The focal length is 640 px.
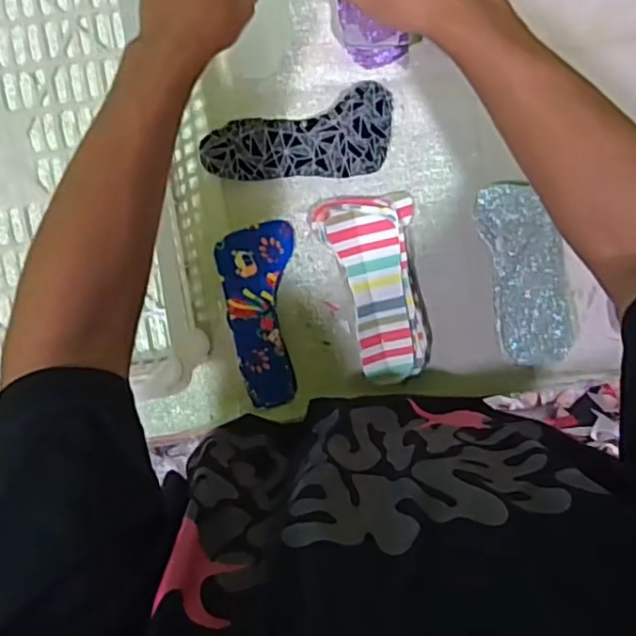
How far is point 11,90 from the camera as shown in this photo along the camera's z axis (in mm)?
606

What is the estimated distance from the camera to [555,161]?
412mm

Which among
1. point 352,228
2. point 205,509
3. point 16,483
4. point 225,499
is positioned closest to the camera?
point 16,483

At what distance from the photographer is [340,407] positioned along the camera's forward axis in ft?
1.664

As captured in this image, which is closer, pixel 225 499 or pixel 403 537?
pixel 403 537

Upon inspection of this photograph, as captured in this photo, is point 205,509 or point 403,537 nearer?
point 403,537

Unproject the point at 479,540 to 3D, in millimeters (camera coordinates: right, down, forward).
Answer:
(79, 109, 314)

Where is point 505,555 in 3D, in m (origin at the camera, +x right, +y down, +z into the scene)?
(0.090, 0.114, 0.309)

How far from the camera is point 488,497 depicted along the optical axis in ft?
1.084

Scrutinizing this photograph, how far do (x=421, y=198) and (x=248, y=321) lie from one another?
211 millimetres

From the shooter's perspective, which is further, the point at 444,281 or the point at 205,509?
the point at 444,281

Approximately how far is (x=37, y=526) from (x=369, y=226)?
1.348ft

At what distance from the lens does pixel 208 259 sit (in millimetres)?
633

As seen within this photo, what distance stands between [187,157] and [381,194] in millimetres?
193

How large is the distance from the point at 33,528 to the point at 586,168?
0.363m

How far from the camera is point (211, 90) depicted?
61.4 cm

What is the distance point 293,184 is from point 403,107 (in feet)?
0.427

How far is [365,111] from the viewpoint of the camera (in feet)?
2.004

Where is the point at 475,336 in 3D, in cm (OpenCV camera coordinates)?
(15.9, 1.9, 64.9)

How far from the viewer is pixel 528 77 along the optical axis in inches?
16.09

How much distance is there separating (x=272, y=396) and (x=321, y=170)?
228mm

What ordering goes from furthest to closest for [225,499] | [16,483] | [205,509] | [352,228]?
[352,228] → [225,499] → [205,509] → [16,483]

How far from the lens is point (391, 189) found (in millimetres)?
636
